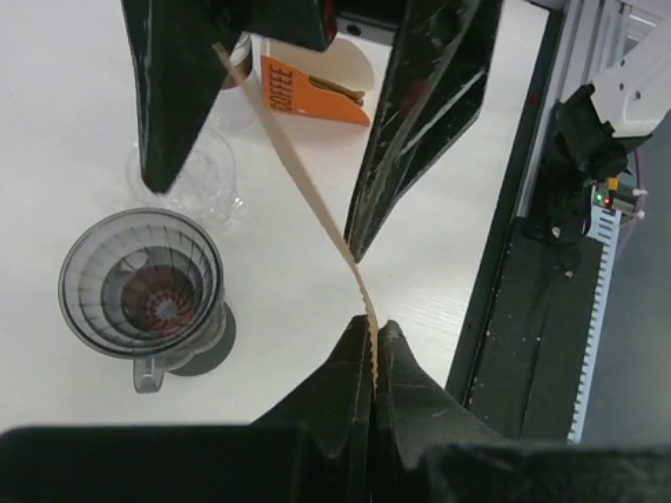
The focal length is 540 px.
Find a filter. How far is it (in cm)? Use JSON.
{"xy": [141, 277], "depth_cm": 40.9}
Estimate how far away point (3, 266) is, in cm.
54.8
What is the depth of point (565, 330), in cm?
61.3
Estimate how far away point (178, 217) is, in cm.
37.8
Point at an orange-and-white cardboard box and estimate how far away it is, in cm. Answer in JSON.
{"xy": [313, 84], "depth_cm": 56.8}
